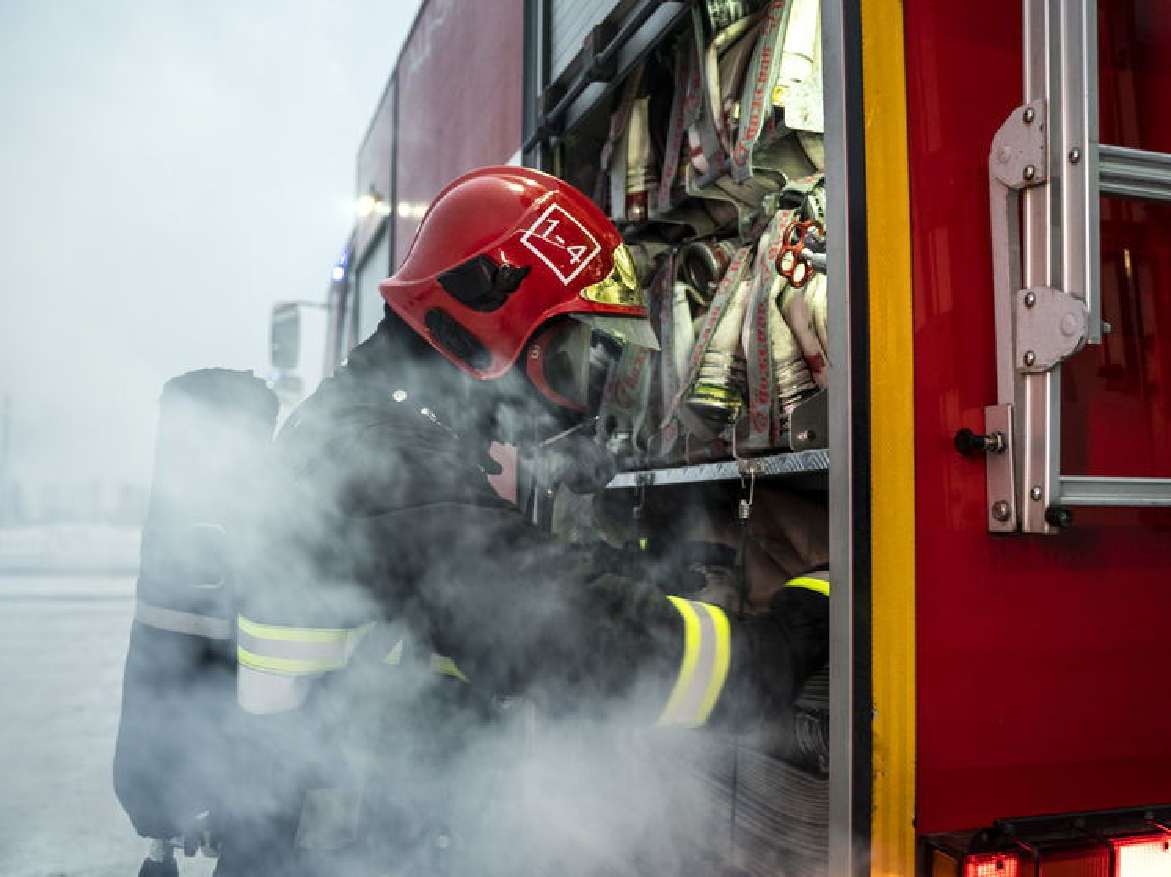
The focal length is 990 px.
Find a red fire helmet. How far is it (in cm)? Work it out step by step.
Location: (514, 270)
Endpoints: (379, 286), (633, 267)
Size in pixels = √((633 - 379)² + (286 - 267)²) = 255 px
Real size ≈ 29.4 cm
Depth = focal length · real size / size in pixels = 990 · 29.4 / 255 = 114.1 cm
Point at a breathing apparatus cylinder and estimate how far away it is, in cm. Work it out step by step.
Location: (189, 604)
Endpoints: (160, 835), (217, 369)
Size in pixels = √((217 - 160)² + (835 - 369)²) = 469 px
Real size ≈ 53.4 cm
Depth = focal length · real size / size in pixels = 990 · 53.4 / 469 = 112.7 cm
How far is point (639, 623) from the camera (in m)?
0.84
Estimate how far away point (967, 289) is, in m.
0.75
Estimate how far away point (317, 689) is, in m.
0.96
